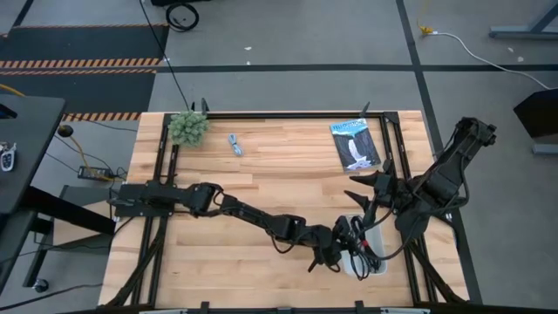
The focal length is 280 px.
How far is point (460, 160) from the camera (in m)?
0.644
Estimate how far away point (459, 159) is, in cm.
64.5
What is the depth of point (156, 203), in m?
0.903
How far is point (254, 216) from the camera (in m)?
0.760
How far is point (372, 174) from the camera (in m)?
0.729
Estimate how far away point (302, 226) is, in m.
0.789
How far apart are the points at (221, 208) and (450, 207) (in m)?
0.540
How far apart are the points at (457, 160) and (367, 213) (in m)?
0.239
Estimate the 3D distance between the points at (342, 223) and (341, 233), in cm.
2.8
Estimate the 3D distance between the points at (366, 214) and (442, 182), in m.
0.181
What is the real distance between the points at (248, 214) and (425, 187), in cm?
44.3
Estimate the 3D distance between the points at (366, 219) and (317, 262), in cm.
29.3
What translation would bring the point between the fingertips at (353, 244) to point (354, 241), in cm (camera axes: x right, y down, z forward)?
-0.3, -1.8, -2.2
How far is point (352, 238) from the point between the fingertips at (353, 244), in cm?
3.0
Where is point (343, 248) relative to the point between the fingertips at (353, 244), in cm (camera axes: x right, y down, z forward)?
-3.2, 1.0, -0.3
